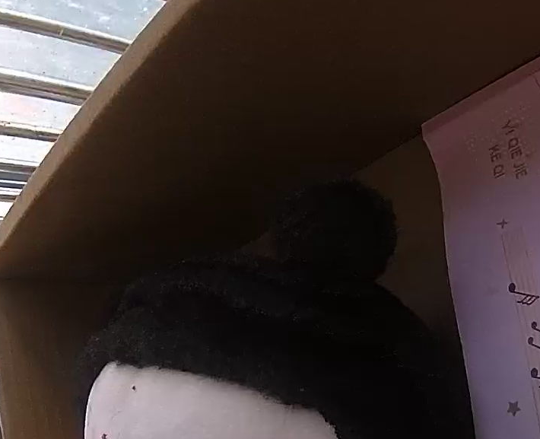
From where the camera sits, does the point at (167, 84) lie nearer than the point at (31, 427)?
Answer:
Yes
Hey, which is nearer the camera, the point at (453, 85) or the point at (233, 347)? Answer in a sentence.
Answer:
Out of the point at (453, 85) and the point at (233, 347), closest to the camera is the point at (233, 347).
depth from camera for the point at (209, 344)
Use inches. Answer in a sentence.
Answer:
The estimated depth of the point at (209, 344) from the camera is 4.2 inches.
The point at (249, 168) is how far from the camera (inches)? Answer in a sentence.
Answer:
The camera is separated from the point at (249, 168) by 8.1 inches.
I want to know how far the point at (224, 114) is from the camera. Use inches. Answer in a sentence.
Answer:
The estimated depth of the point at (224, 114) from the camera is 6.7 inches.
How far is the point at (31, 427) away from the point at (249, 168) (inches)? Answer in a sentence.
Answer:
The distance from the point at (31, 427) to the point at (249, 168) is 5.5 inches.
